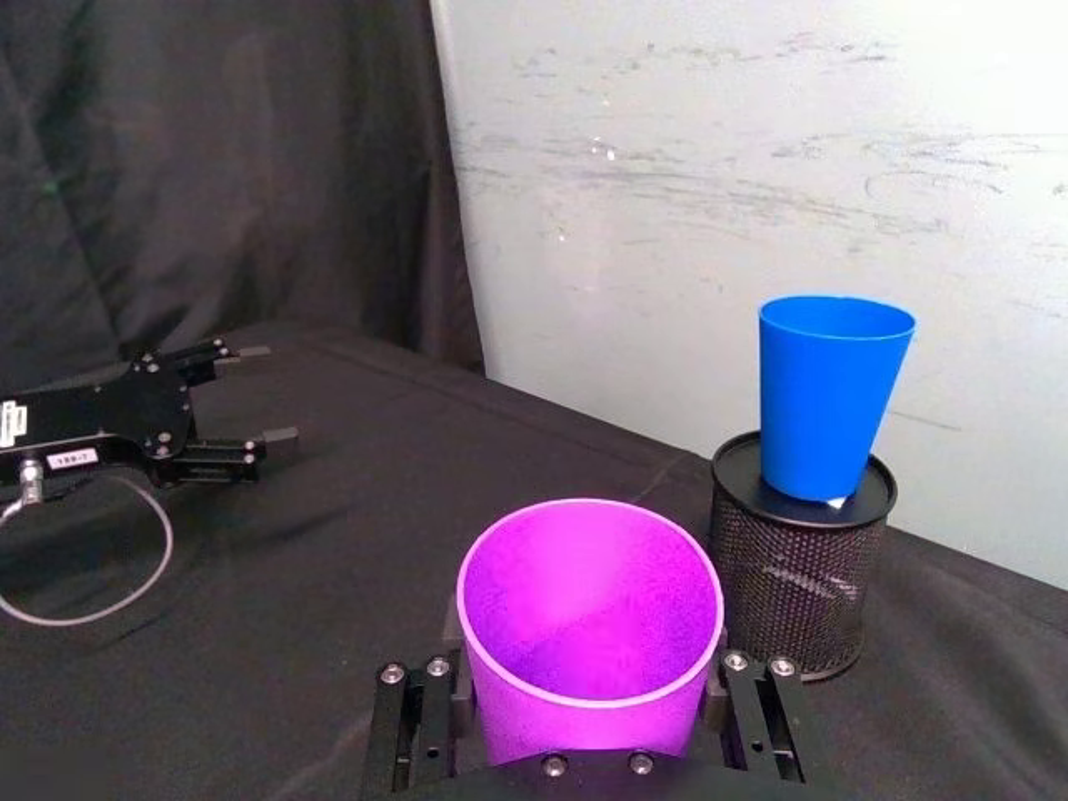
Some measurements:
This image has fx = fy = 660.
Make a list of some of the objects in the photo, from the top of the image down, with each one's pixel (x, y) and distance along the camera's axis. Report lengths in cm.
blue cup: [830, 366], 26.4 cm
black mesh pen holder: [795, 574], 29.7 cm

